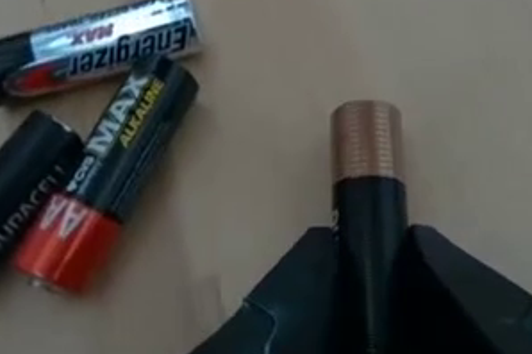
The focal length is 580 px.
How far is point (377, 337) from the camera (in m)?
0.085
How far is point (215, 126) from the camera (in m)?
0.105
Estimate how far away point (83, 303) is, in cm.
9.2
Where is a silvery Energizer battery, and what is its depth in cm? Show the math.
Location: (43, 61)
Opposite edges: (75, 18), (91, 80)
Span in pixels = √((91 − 75)² + (80 − 18)²) = 64 px
Real span ≈ 1.1 cm
Depth = focal length × real span ÷ span in pixels = 580 × 1.1 ÷ 64 = 10.0 cm
